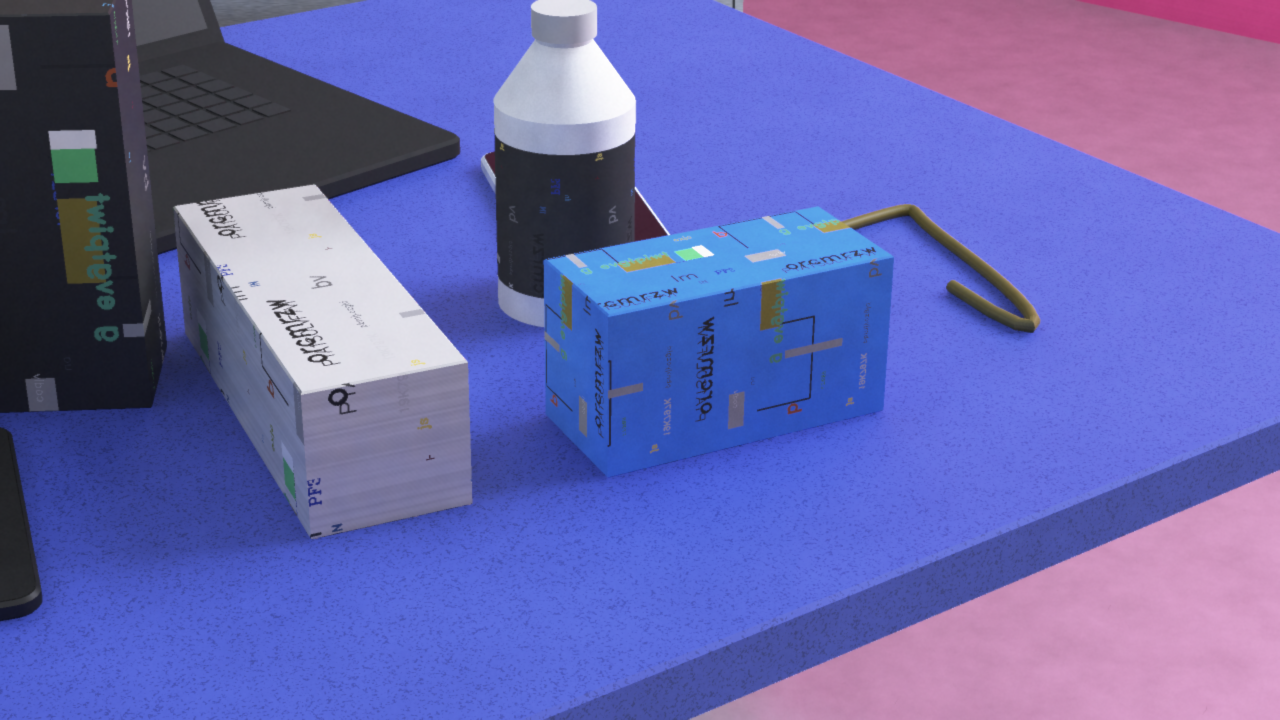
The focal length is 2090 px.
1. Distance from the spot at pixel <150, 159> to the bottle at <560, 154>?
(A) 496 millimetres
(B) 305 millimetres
(B)
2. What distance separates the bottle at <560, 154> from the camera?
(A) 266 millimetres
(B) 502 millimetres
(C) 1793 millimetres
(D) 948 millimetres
(D)
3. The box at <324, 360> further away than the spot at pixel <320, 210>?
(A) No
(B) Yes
(A)
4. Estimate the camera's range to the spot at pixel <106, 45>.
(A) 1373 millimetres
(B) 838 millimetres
(B)
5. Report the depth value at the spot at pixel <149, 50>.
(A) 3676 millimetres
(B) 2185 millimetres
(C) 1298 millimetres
(C)
